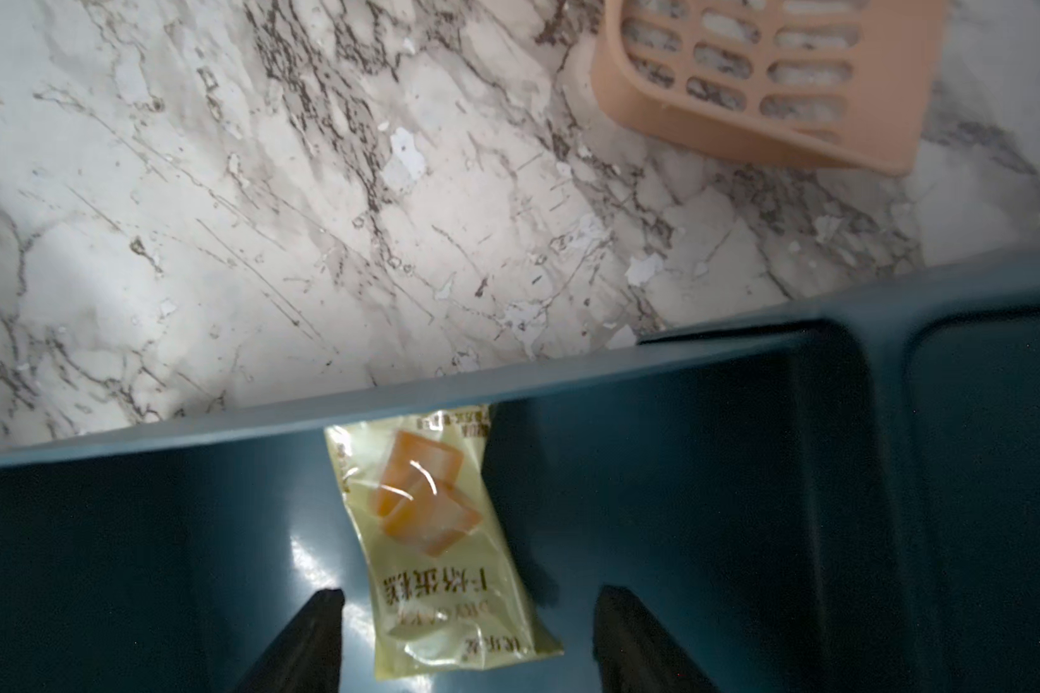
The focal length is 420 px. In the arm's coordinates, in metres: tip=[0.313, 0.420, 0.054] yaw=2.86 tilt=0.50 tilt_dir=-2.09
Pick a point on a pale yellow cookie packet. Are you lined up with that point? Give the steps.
Pale yellow cookie packet: at (428, 526)
Where the gripper would land: (456, 591)
Offset right in the image ≈ -0.008 m
Offset up in the image ≈ 0.015 m
Image right, in the arm's axes = (cos(yaw), sin(yaw)) = (cos(2.86), sin(2.86)) = (-0.961, 0.278)
Image up, in the arm's axes = (-sin(yaw), cos(yaw)) = (-0.278, -0.961)
Move = offset right × image right + offset up × image up = -0.008 × (-0.961, 0.278) + 0.015 × (-0.278, -0.961) = (0.004, -0.017) m
New position = tip + move = (0.313, 0.420) + (0.004, -0.017) = (0.317, 0.403) m
Distance to move = √(0.004² + (-0.017)²) = 0.017 m
Lined up (within 0.02 m)? 0.017 < 0.02, so yes
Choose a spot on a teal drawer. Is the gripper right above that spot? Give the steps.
Teal drawer: at (46, 559)
Where the gripper would land: (456, 591)
Offset right in the image ≈ -0.081 m
Offset up in the image ≈ 0.016 m
Image right, in the arm's axes = (cos(yaw), sin(yaw)) = (cos(2.86), sin(2.86)) = (-0.961, 0.278)
Image up, in the arm's axes = (-sin(yaw), cos(yaw)) = (-0.278, -0.961)
Move = offset right × image right + offset up × image up = -0.081 × (-0.961, 0.278) + 0.016 × (-0.278, -0.961) = (0.073, -0.038) m
New position = tip + move = (0.313, 0.420) + (0.073, -0.038) = (0.386, 0.382) m
Distance to move = √(0.073² + (-0.038)²) = 0.082 m
Lined up (within 0.02 m)? 0.082 ≥ 0.02, so no
